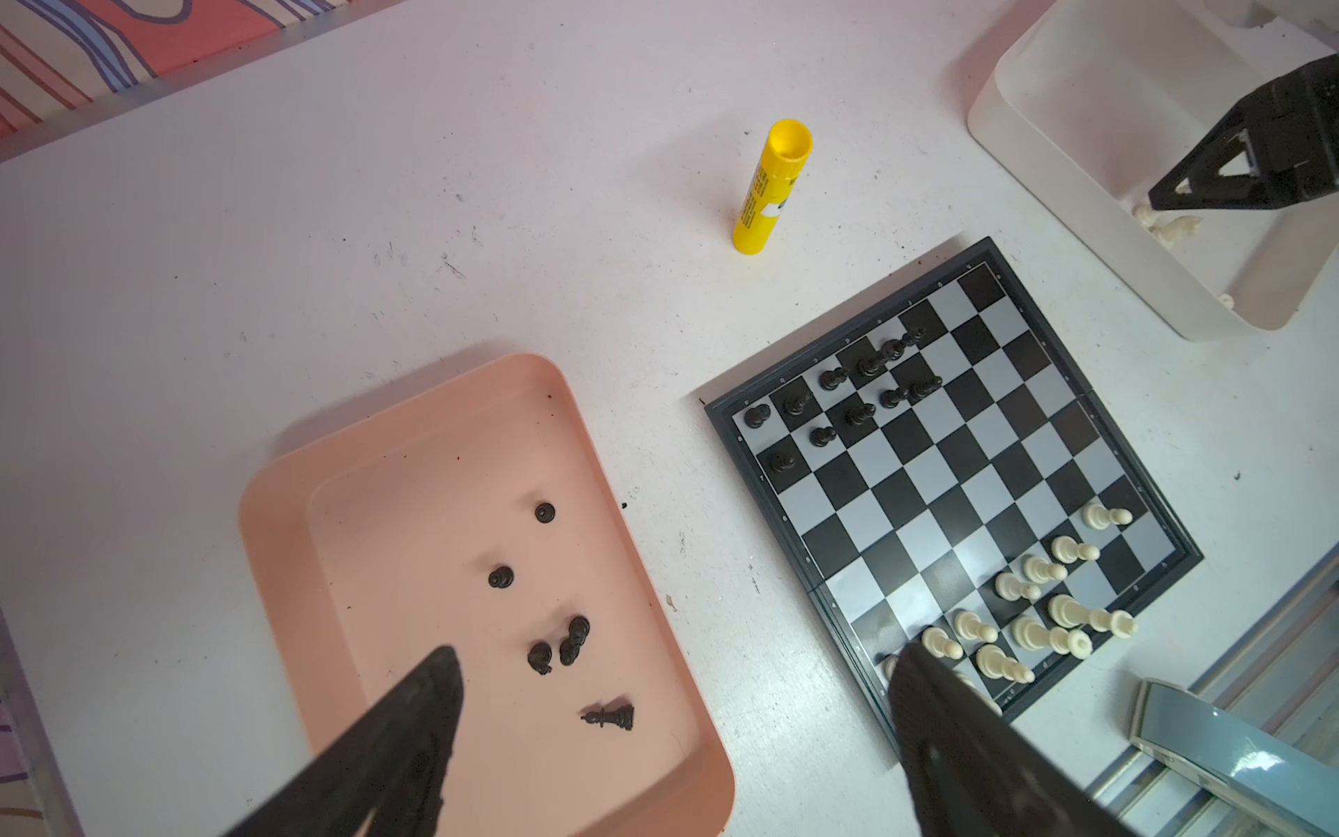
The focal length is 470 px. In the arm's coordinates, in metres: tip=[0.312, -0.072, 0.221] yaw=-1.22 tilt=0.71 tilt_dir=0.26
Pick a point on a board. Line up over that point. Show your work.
Board: at (946, 489)
Spot straight below the gripper: (645, 581)
Gap right in the picture ≈ 0.196 m
Gap up in the picture ≈ 0.052 m
Picture right, in the arm's axes = (cos(yaw), sin(yaw)) = (cos(-1.22), sin(-1.22)) = (0.344, -0.939)
Picture up, in the arm's axes = (-sin(yaw), cos(yaw)) = (0.939, 0.344)
Move = gap right × picture right + gap up × picture up = 0.196 × (0.344, -0.939) + 0.052 × (0.939, 0.344) = (0.116, -0.166) m
Target = tip + move = (0.312, -0.072) + (0.116, -0.166) = (0.428, -0.238) m
Length of the move = √(0.116² + (-0.166)²) = 0.203 m
Lined up to begin with (within 0.02 m)? 0.203 ≥ 0.02, so no
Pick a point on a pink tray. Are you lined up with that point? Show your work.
Pink tray: at (383, 518)
Spot straight below the gripper: (645, 581)
Gap right in the picture ≈ -0.164 m
Gap up in the picture ≈ 0.039 m
Picture right, in the arm's axes = (cos(yaw), sin(yaw)) = (cos(-1.22), sin(-1.22)) = (0.344, -0.939)
Picture up, in the arm's axes = (-sin(yaw), cos(yaw)) = (0.939, 0.344)
Move = gap right × picture right + gap up × picture up = -0.164 × (0.344, -0.939) + 0.039 × (0.939, 0.344) = (-0.020, 0.167) m
Target = tip + move = (0.312, -0.072) + (-0.020, 0.167) = (0.292, 0.095) m
Length of the move = √((-0.020)² + 0.167²) = 0.168 m
Lined up (within 0.02 m)? 0.168 ≥ 0.02, so no
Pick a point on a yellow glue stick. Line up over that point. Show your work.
Yellow glue stick: at (788, 146)
Spot straight below the gripper: (645, 581)
Gap right in the picture ≈ 0.078 m
Gap up in the picture ≈ 0.227 m
Picture right, in the arm's axes = (cos(yaw), sin(yaw)) = (cos(-1.22), sin(-1.22)) = (0.344, -0.939)
Picture up, in the arm's axes = (-sin(yaw), cos(yaw)) = (0.939, 0.344)
Move = gap right × picture right + gap up × picture up = 0.078 × (0.344, -0.939) + 0.227 × (0.939, 0.344) = (0.240, 0.005) m
Target = tip + move = (0.312, -0.072) + (0.240, 0.005) = (0.552, -0.067) m
Length of the move = √(0.240² + 0.005²) = 0.240 m
Lined up to begin with (within 0.02 m)? 0.240 ≥ 0.02, so no
